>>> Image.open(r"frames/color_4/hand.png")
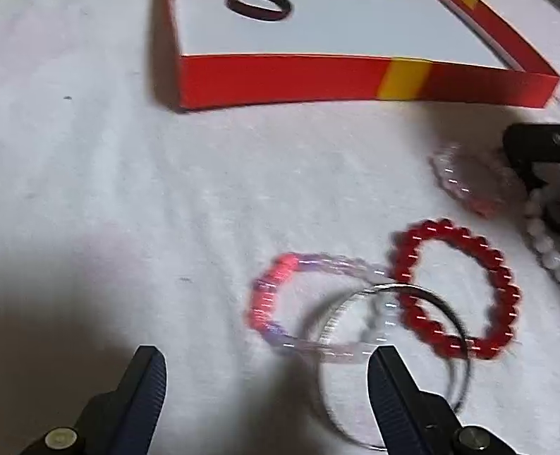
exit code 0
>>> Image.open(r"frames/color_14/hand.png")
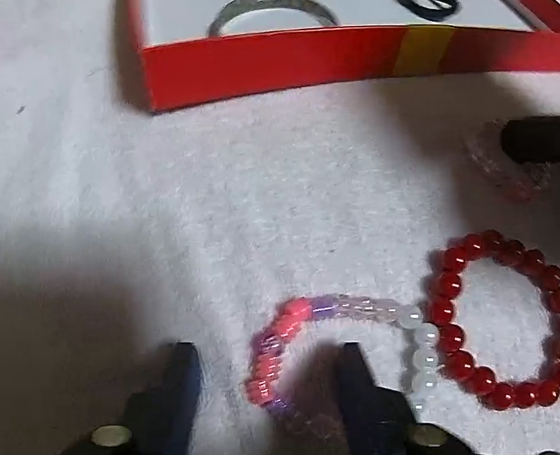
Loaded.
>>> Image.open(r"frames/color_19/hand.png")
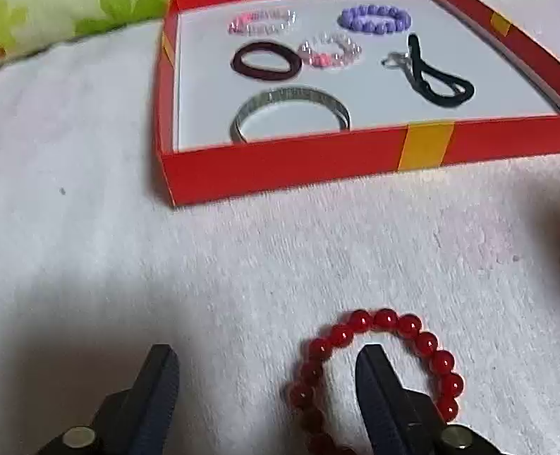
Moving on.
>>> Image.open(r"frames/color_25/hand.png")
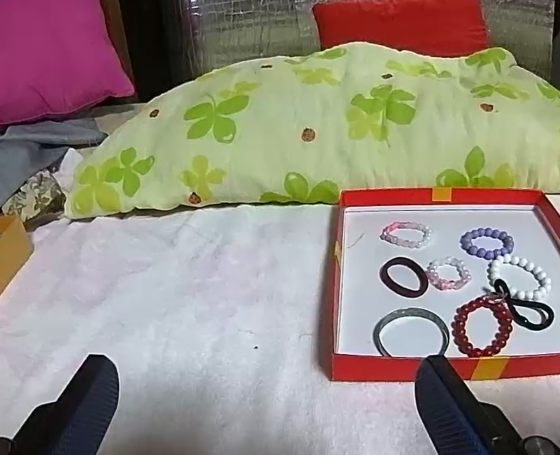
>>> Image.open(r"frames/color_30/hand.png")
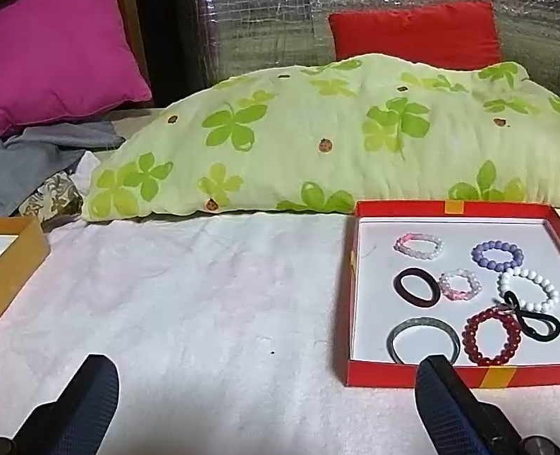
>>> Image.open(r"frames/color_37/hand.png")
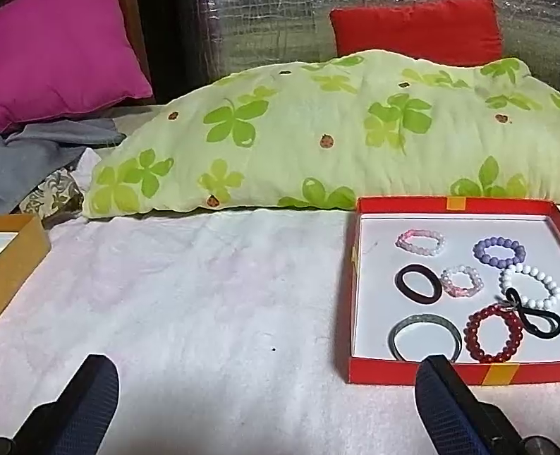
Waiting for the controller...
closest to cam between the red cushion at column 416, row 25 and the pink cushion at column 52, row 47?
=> pink cushion
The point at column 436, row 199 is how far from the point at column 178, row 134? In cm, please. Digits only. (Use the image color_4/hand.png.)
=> 13.3
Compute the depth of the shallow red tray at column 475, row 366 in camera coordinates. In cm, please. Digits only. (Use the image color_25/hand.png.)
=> 29.5
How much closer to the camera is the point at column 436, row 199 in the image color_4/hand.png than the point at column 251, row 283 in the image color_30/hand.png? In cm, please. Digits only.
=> 26.1
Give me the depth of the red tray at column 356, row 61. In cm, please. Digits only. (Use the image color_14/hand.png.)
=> 18.1
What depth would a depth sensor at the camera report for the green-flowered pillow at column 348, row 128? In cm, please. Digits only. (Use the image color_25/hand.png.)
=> 55.5
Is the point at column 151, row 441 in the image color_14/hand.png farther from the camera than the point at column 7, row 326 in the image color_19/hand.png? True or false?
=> false
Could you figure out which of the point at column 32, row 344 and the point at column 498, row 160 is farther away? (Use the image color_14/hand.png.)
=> point at column 498, row 160
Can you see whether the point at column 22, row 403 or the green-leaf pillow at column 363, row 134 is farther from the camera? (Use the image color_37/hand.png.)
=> green-leaf pillow at column 363, row 134
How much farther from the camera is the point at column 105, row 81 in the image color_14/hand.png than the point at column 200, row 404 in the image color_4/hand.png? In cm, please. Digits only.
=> 5.6
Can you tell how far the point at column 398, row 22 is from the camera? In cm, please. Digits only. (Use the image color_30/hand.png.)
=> 93.1
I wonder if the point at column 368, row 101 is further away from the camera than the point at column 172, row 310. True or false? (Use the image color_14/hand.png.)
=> true
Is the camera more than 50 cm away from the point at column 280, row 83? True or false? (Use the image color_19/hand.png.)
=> false
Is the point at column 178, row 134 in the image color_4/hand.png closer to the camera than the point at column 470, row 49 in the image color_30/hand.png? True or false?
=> true
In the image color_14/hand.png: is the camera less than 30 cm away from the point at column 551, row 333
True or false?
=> true
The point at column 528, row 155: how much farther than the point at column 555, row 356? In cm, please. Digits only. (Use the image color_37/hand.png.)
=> 20.1
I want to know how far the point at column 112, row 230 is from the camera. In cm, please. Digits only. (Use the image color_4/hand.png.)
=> 17.4
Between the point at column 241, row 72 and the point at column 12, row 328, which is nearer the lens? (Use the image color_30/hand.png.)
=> point at column 12, row 328
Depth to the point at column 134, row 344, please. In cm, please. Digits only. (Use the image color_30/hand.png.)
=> 39.5
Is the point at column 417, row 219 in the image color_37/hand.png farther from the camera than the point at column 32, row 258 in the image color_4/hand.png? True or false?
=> true
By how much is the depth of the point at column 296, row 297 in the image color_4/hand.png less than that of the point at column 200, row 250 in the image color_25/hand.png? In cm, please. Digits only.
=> 33.8
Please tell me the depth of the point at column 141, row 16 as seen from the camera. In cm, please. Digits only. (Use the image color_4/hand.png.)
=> 29.6
